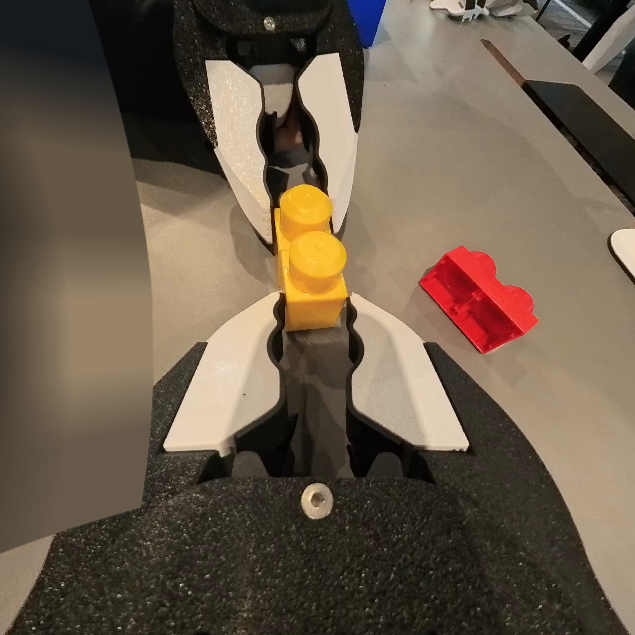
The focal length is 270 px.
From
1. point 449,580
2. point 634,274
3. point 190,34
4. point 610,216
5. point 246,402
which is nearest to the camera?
point 449,580

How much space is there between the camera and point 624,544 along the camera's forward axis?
0.451 feet

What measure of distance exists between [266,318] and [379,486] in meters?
0.07

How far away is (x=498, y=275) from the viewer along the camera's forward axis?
8.20 inches

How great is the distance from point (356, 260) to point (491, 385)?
0.394ft

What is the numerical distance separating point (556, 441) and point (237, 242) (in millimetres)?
236

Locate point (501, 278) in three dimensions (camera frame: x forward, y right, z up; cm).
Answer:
(20.7, 14.3, 3.0)

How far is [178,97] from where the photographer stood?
0.735 feet

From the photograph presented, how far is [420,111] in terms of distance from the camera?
300mm

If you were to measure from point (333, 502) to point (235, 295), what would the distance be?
0.14 m

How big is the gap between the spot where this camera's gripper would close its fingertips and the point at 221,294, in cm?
6.5

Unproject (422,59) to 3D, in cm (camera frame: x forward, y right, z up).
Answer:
(36.0, 14.2, 34.8)

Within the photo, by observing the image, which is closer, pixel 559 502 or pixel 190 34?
pixel 559 502

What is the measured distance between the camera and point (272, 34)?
0.14m

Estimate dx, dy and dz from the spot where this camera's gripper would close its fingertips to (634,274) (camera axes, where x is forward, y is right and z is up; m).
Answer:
(0.082, 0.268, 0.026)

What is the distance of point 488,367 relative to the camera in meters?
0.17

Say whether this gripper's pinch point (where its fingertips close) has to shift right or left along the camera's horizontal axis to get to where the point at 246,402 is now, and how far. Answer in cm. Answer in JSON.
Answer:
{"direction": "left", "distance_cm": 1.9}

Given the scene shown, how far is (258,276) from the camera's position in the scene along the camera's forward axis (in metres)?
0.18

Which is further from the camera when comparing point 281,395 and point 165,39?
point 165,39

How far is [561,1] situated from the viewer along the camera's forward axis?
3.25 m

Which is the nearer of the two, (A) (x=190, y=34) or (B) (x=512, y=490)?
(B) (x=512, y=490)

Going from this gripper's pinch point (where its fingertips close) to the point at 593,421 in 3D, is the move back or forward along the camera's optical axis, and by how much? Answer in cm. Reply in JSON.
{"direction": "forward", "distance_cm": 2.3}

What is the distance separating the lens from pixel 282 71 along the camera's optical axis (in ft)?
0.52

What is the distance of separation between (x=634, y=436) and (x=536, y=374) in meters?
0.07

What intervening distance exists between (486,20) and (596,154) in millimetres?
360

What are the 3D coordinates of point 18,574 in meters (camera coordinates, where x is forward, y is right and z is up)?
(0.103, -0.116, -0.100)

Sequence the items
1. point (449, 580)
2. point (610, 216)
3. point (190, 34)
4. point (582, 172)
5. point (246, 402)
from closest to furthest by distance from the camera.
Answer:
point (449, 580), point (246, 402), point (190, 34), point (610, 216), point (582, 172)
